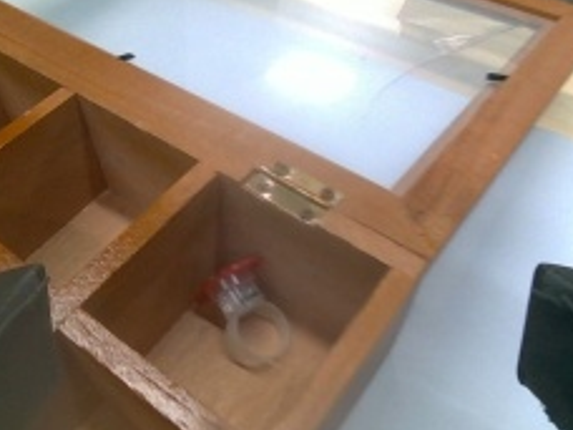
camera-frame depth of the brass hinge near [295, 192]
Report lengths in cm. 15.5 centimeters.
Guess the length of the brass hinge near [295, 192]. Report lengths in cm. 2.5 centimeters.
